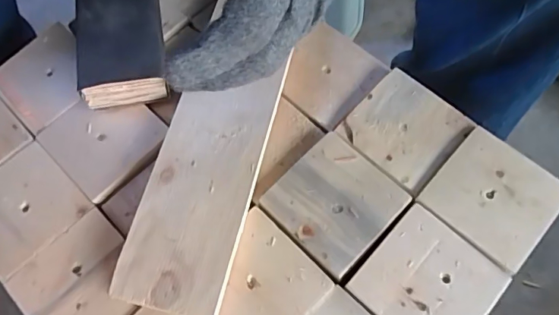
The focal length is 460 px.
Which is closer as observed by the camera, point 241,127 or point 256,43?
point 256,43

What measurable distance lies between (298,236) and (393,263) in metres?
0.08

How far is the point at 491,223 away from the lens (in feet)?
1.21

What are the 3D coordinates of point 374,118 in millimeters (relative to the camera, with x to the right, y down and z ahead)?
(84, -35, 412)

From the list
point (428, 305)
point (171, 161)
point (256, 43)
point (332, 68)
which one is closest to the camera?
point (256, 43)

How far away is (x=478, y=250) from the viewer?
36.0 centimetres

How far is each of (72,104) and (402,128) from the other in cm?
30.2

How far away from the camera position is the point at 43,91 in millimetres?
434

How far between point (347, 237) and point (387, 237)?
32 mm

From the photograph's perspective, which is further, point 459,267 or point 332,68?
point 332,68

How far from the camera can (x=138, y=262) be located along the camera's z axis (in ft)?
1.15

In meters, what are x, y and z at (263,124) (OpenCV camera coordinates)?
(-0.014, -0.029, 0.397)

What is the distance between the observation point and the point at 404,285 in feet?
1.15

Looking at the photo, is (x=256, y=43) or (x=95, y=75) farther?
(x=95, y=75)

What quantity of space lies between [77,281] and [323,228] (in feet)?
0.65

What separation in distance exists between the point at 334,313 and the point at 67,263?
0.22m

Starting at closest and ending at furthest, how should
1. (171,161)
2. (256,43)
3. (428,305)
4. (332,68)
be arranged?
(256,43)
(428,305)
(171,161)
(332,68)

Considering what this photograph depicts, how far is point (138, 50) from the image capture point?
1.348ft

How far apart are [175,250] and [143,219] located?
0.118 feet

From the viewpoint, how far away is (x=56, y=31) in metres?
0.46

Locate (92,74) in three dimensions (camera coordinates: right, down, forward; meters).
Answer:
(-0.163, -0.072, 0.398)

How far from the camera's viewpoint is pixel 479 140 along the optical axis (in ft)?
1.30

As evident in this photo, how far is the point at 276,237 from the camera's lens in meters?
0.37
